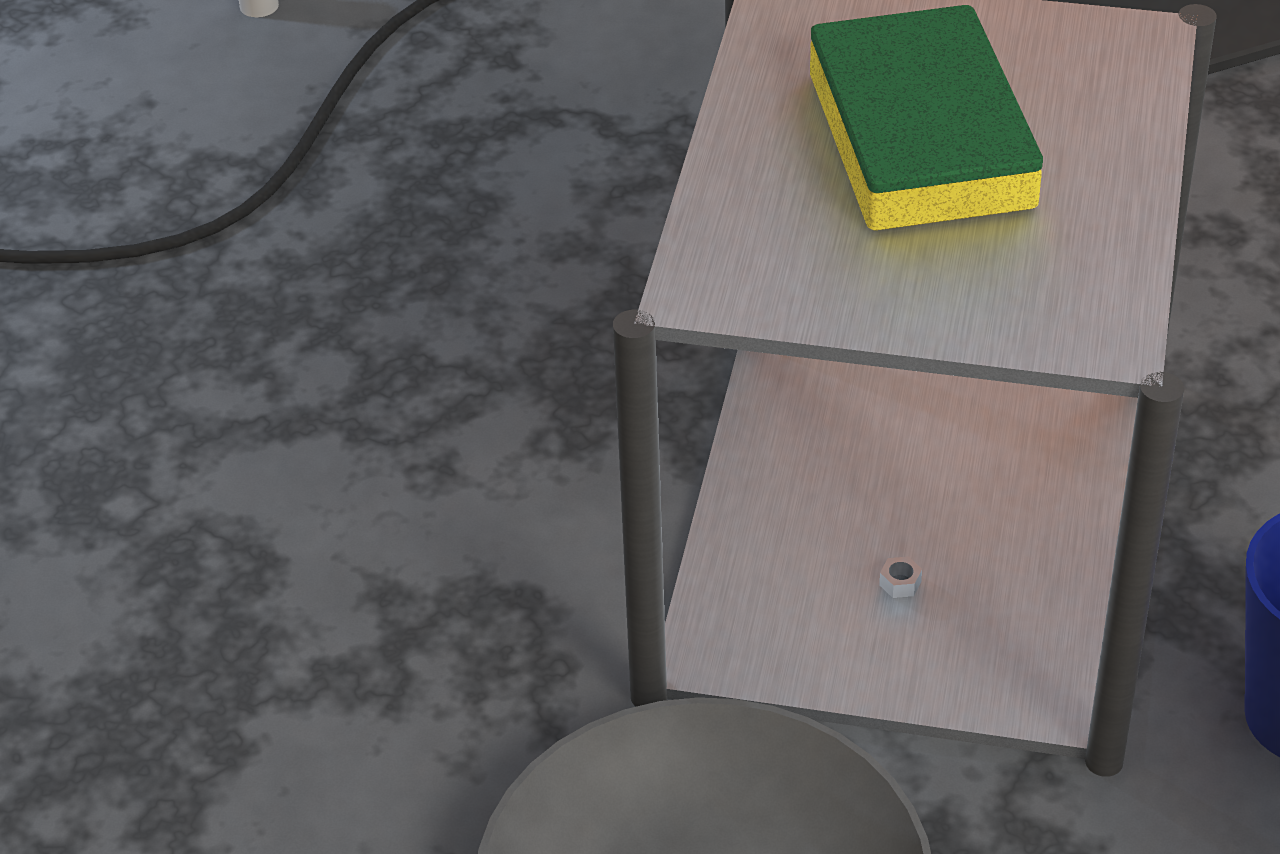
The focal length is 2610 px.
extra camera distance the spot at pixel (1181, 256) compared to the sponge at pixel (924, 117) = 0.300 meters.
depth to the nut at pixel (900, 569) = 1.140 meters.
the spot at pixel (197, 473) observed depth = 1.209 meters.
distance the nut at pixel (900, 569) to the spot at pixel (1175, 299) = 0.236 meters.
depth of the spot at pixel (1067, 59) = 1.064 meters.
